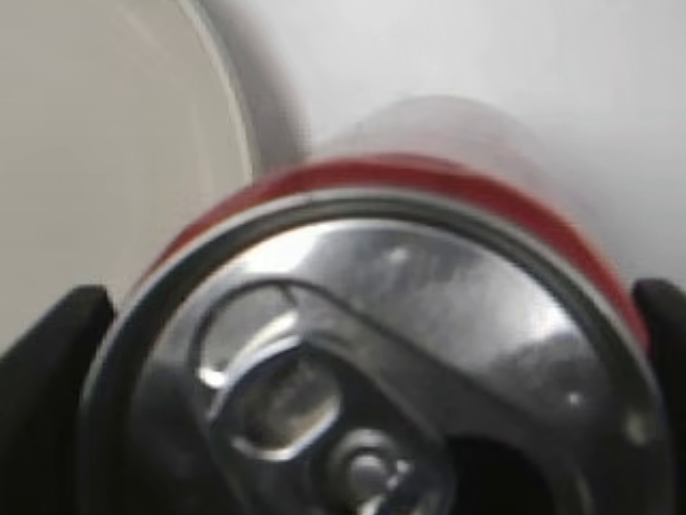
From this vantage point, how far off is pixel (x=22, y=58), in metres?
Approximately 0.309 metres.

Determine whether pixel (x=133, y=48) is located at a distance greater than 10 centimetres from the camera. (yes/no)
Yes

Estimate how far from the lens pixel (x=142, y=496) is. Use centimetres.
Depth: 9.5 centimetres.

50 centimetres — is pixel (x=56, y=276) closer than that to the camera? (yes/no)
Yes

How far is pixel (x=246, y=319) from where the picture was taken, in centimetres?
The depth is 9.1 centimetres.

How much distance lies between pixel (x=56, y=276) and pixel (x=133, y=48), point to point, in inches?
2.8 inches

